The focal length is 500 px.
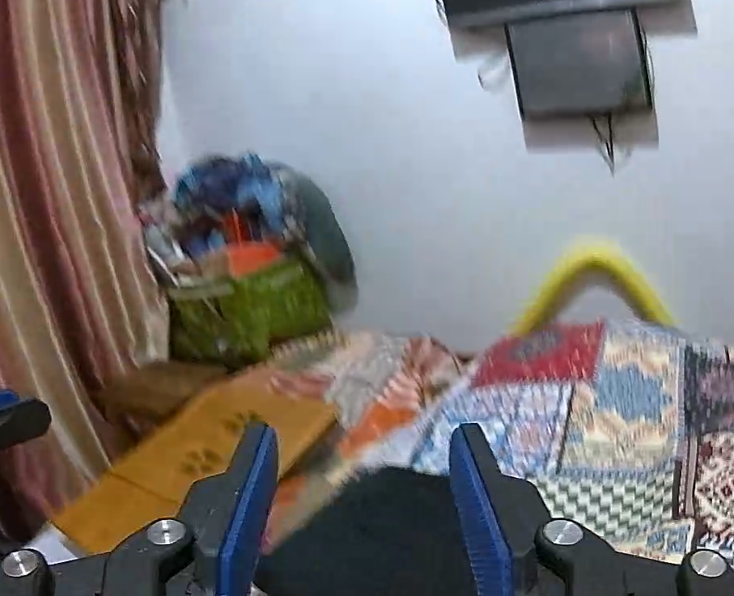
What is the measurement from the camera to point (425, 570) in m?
0.41

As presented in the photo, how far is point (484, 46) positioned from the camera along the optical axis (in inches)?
53.95

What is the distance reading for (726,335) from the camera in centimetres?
127.9

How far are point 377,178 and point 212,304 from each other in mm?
716

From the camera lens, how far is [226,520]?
0.256 ft

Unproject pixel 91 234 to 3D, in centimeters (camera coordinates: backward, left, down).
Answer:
(-160.0, 98.6, -23.6)

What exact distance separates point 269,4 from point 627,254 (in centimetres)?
155.2

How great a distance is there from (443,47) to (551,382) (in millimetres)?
1167

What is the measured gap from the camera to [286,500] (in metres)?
0.77

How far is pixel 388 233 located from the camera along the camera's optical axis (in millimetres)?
1760

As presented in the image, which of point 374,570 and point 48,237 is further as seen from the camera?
point 48,237

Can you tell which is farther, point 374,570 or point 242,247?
point 242,247

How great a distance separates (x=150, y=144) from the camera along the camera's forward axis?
6.417 ft

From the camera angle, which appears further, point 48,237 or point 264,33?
point 264,33

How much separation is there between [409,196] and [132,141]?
119.2 centimetres

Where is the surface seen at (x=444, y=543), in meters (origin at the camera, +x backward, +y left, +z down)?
(-0.441, -0.076, 0.237)

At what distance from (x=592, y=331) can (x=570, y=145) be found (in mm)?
782

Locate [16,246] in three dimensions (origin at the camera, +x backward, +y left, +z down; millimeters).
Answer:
(-1352, 1150, -183)

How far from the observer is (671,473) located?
478 millimetres

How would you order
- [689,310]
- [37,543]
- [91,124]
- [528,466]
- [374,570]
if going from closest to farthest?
[374,570]
[528,466]
[37,543]
[689,310]
[91,124]

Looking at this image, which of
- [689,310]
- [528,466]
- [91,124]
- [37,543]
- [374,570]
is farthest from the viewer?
[91,124]

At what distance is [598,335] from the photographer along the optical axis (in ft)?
2.58

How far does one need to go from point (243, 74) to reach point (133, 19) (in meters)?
0.60
